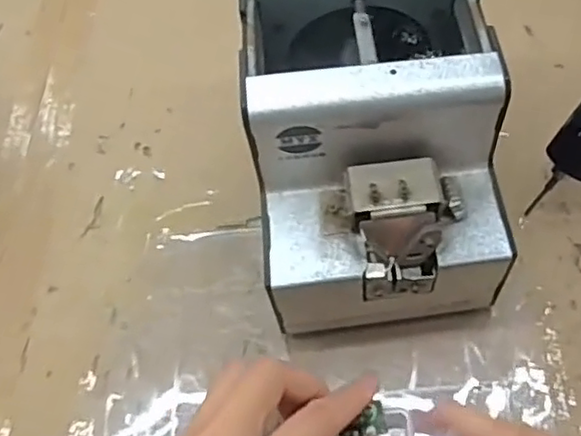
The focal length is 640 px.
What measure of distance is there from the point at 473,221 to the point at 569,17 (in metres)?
0.259

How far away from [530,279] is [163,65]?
12.00 inches

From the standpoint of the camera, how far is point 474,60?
291 millimetres

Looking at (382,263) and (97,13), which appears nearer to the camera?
(382,263)

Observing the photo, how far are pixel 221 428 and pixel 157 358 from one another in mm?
117

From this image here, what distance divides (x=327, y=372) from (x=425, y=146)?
0.481ft

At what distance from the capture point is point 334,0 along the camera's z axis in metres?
0.342

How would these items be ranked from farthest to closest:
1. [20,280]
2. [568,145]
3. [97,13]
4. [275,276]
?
[97,13], [20,280], [568,145], [275,276]

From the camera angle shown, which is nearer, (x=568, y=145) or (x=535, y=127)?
(x=568, y=145)

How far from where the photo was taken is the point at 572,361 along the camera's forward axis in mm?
367

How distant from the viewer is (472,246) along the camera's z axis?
1.048 feet

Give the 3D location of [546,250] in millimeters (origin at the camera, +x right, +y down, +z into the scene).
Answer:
(162, 21, 396)

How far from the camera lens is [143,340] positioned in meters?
0.402

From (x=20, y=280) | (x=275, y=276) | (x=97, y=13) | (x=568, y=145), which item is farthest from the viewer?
(x=97, y=13)

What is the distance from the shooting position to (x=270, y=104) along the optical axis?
29.4 cm

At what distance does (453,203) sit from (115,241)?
22.5cm

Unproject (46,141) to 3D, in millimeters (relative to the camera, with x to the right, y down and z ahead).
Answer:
(-167, -55, 470)

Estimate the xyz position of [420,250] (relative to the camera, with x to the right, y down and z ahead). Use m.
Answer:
(0.065, 0.016, 0.319)

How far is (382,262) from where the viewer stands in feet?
1.068

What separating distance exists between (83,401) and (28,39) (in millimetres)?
288

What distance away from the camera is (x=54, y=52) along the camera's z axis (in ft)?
1.678

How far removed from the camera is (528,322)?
379 mm

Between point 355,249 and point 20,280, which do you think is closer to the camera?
point 355,249
